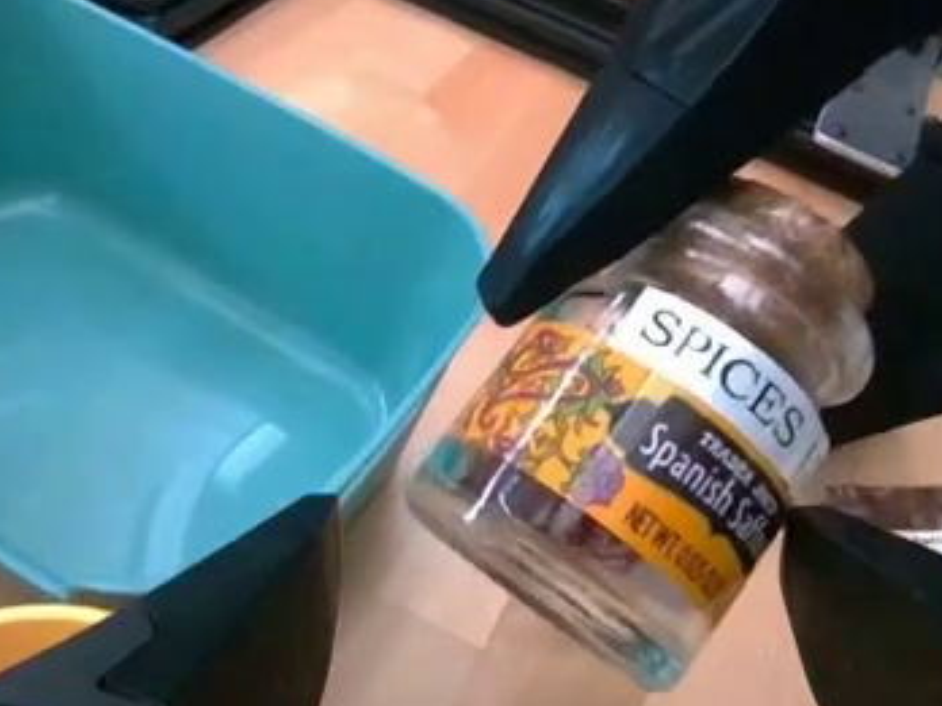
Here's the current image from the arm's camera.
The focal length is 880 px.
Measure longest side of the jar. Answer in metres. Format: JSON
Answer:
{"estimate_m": 0.057}
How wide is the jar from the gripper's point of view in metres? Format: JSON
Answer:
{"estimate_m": 0.038}
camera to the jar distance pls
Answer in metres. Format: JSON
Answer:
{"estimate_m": 0.096}
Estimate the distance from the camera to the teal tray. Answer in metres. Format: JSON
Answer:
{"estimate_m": 0.301}
